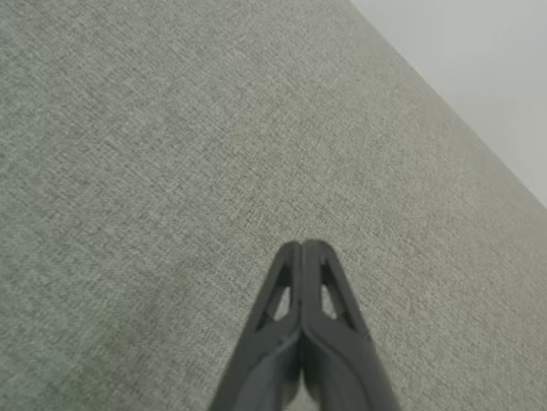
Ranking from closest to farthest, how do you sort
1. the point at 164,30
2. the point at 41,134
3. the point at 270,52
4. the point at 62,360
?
the point at 62,360
the point at 41,134
the point at 164,30
the point at 270,52

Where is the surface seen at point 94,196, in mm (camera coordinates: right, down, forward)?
(-51, -2, 144)

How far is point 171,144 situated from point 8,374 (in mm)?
84

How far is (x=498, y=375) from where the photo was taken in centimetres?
21.0

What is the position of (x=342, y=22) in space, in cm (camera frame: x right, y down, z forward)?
(4.5, -11.9, 32.4)

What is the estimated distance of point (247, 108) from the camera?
201mm

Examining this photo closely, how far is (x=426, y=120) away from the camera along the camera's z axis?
32.3cm

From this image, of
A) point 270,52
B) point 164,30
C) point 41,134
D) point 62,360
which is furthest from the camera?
point 270,52

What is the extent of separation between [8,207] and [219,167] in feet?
0.225

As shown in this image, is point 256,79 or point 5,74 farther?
point 256,79

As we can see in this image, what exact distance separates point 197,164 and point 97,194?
0.120 ft

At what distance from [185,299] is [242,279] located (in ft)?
0.069

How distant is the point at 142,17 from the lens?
19.3 centimetres

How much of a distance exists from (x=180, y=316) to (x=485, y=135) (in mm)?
546

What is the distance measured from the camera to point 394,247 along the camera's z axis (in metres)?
0.212

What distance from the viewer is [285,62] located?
0.784 feet

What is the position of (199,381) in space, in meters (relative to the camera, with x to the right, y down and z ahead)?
(-0.020, 0.048, 0.135)

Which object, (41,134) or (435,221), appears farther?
(435,221)

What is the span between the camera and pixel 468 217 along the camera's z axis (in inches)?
10.77

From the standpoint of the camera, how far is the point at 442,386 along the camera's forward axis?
186 millimetres

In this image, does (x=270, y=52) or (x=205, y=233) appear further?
(x=270, y=52)

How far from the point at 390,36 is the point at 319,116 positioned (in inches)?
14.99

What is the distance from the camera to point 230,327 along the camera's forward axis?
5.78 inches
